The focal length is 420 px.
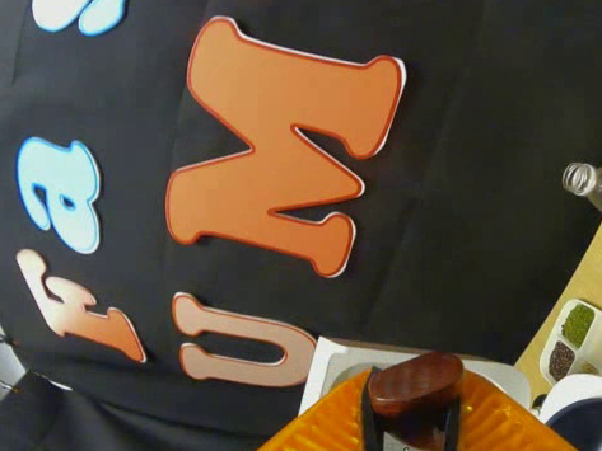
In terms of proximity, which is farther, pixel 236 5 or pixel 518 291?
pixel 518 291

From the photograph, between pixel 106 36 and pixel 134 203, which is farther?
pixel 134 203

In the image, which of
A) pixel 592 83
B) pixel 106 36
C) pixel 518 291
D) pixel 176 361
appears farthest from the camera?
pixel 176 361

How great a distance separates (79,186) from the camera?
26.35 inches

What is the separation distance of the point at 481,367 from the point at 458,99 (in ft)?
1.277

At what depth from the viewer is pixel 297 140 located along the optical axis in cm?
55.6

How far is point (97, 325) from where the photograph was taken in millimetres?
842

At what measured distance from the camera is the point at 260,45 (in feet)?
1.659

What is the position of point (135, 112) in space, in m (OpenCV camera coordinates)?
(-0.270, -0.188, 0.584)

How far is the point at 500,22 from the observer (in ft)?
1.420

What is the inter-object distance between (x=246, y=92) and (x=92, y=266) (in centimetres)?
51.0

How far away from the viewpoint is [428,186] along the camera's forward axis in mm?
560

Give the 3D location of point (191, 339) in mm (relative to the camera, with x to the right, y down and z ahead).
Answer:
(-239, 269, 808)

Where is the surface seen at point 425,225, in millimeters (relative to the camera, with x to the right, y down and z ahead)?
(185, 1, 590)

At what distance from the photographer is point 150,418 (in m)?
0.980

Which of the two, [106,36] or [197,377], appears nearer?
[106,36]

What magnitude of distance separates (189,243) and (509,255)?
1.723 feet

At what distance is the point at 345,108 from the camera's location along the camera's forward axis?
52.6 cm

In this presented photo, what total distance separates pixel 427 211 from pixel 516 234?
0.153 metres

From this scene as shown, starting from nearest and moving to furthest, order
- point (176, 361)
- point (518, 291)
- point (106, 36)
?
point (106, 36), point (518, 291), point (176, 361)

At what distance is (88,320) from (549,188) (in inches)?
38.73

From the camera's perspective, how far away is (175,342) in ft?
2.679

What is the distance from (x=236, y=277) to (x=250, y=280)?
25mm
